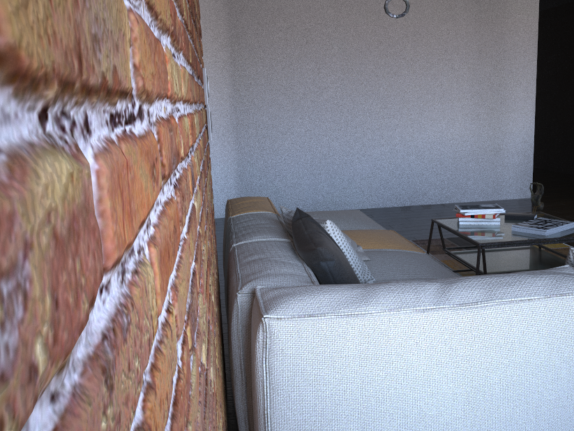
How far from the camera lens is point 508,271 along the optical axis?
3.53 meters

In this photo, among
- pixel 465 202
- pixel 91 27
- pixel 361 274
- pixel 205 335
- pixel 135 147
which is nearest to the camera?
pixel 91 27

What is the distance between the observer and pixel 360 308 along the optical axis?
1.67 meters

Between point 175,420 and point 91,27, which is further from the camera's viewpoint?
point 175,420

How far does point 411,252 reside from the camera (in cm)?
332

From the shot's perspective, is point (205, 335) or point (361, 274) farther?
point (361, 274)

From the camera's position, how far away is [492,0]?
22.1 feet

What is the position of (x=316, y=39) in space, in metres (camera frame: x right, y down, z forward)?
(0.32, -1.85, 6.60)

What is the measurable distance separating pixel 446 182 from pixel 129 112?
274 inches

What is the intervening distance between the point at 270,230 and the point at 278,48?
13.9 ft

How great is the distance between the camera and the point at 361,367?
165 cm

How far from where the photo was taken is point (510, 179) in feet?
23.3

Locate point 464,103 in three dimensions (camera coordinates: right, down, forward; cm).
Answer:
(197, -124, 689)

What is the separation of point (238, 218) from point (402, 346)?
5.37ft

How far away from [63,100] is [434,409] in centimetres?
165

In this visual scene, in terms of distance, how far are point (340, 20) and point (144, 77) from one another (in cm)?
656

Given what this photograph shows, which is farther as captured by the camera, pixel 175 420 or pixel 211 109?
pixel 211 109

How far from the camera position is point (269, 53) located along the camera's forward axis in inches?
259

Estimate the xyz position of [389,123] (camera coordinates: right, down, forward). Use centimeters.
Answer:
(113, -100, 684)

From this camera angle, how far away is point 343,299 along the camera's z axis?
67.2 inches

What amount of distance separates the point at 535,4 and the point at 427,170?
6.96 ft

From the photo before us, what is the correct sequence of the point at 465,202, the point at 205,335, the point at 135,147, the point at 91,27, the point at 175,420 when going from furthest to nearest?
1. the point at 465,202
2. the point at 205,335
3. the point at 175,420
4. the point at 135,147
5. the point at 91,27

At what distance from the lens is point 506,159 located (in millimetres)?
7054
